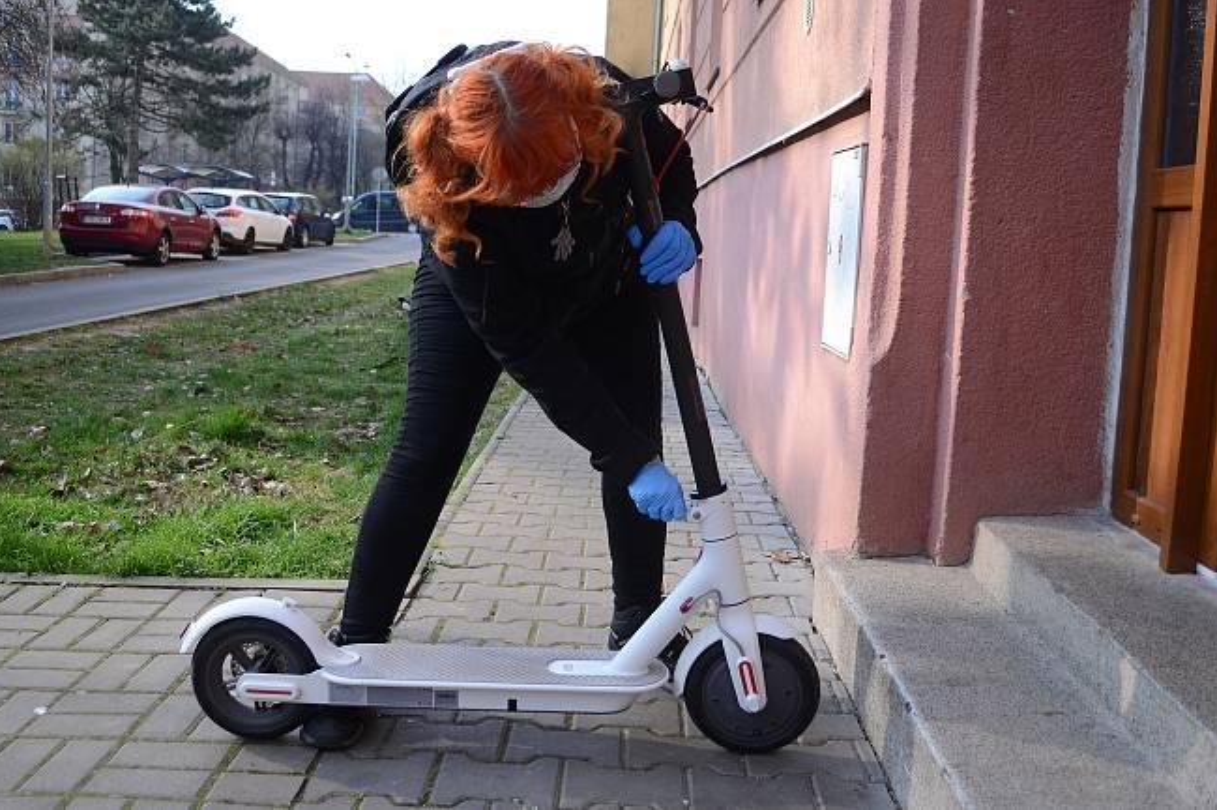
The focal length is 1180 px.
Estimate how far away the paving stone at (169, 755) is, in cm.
273.6
